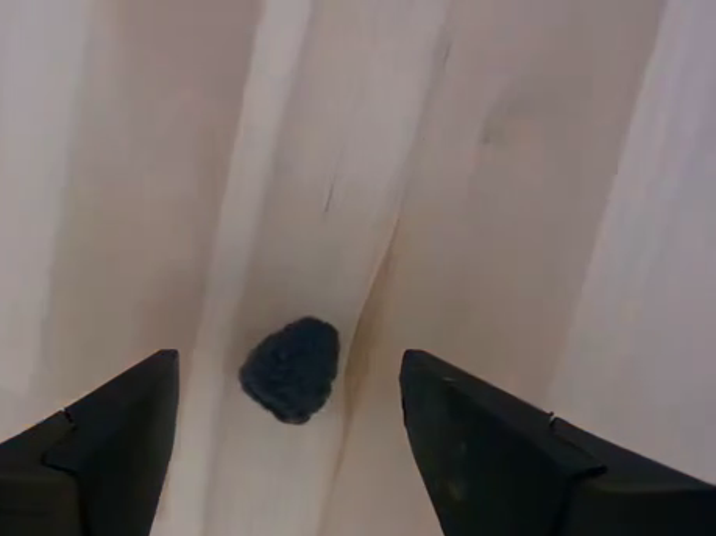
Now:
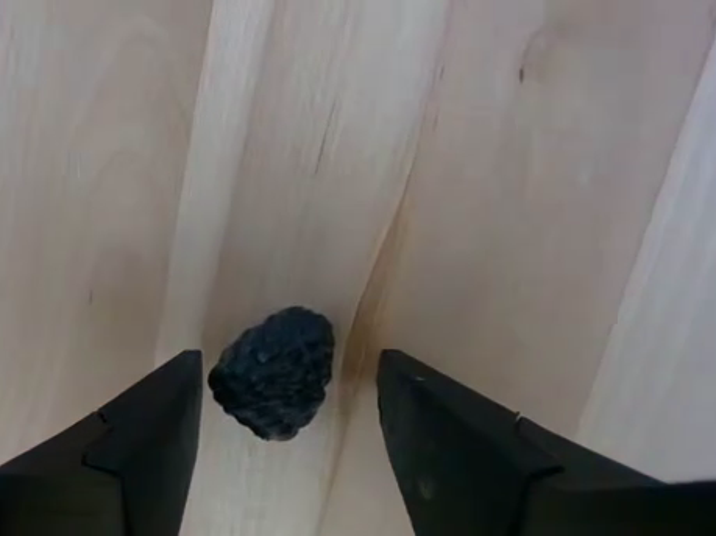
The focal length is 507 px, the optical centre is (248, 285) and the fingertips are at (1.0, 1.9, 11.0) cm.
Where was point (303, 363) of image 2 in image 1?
[314, 362]
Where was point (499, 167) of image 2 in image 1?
[470, 210]
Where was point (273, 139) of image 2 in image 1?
[291, 185]
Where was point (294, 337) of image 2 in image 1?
[306, 341]
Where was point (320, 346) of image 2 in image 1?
[328, 349]
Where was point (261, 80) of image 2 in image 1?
[282, 139]
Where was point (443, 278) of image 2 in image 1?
[429, 296]
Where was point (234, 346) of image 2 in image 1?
[259, 347]
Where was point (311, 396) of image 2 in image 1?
[321, 387]
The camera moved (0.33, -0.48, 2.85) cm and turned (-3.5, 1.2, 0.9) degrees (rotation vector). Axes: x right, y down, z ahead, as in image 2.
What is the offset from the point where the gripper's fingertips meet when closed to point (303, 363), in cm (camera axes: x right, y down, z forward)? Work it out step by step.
Same point in image 1: (314, 362)
Lens distortion: small
Without the rotation = (314, 362) rotated by (3.5, -1.2, -0.9) degrees = (304, 329)
Shift in y = 329 - 363 = -34 px
Pixels from centre = 329 - 285 = 44 px
Depth = (focal length · move down - pixels from centre · move ahead) / shift = (507 · (-0.48) - 44 · 2.85) / (-34) = (-243.36 - 125.4) / (-34) = -368.76 / (-34) = 10.8 cm
Right of the camera = (x - centre x) · depth / focal length = (303 - 248) · 10.8 / 507 = 1.2 cm
Down from the camera = (y - centre y) · depth / focal length = (363 - 285) · 10.8 / 507 = 1.7 cm
From the fingertips = (right, down, depth) - fingertips = (1.2, 1.7, 10.8) - (1.0, 1.9, 11.0) = (0.2, -0.2, -0.2) cm
Between the fingers? yes
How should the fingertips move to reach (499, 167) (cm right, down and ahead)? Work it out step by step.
Same point in image 1: (470, 210)
Lens distortion: small
Without the rotation = (470, 210) rotated by (3.5, -1.2, -0.9) degrees = (458, 175)
Shift in x = 458 - 499 = -41 px
Pixels from centre = 458 - 248 = 210 px
Depth = (focal length · move right - pixels from centre · move ahead) / shift = (507 · 0.33 - 210 · 2.85) / (-41) = (167.31 - 598.5) / (-41) = -431.19 / (-41) = 10.5 cm
Right of the camera = (x - centre x) · depth / focal length = (499 - 248) · 10.5 / 507 = 5.2 cm
Down from the camera = (y - centre y) · depth / focal length = (167 - 285) · 10.5 / 507 = -2.4 cm
From the fingertips = (right, down, depth) - fingertips = (5.2, -2.4, 10.5) - (1.0, 1.9, 11.0) = (4.2, -4.3, -0.5) cm
Between the fingers? no
